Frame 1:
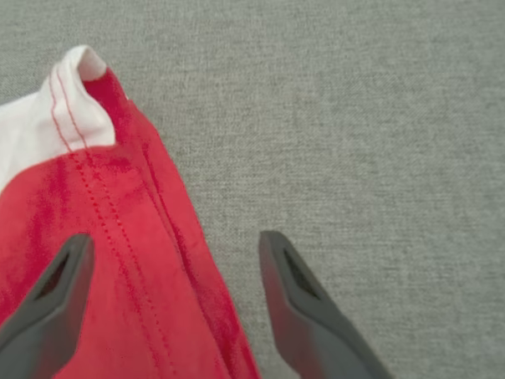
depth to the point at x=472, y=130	16.1 cm
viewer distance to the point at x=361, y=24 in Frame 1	18.7 cm
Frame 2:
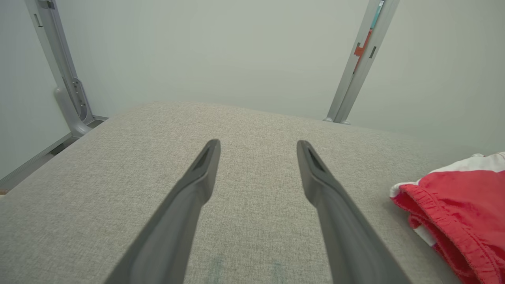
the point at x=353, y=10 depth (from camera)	53.2 cm
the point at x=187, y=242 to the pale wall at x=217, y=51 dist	65.8 cm
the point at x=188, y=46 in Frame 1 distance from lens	18.0 cm
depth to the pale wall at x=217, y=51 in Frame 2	63.6 cm
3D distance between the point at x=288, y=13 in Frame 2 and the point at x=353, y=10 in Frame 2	18.2 cm
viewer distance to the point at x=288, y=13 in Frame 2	55.5 cm
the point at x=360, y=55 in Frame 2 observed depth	59.3 cm
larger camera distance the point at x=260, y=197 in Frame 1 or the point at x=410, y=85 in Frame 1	the point at x=410, y=85 in Frame 1
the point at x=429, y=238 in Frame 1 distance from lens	14.1 cm
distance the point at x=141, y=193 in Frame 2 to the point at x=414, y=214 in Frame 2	28.6 cm
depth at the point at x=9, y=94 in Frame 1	16.3 cm
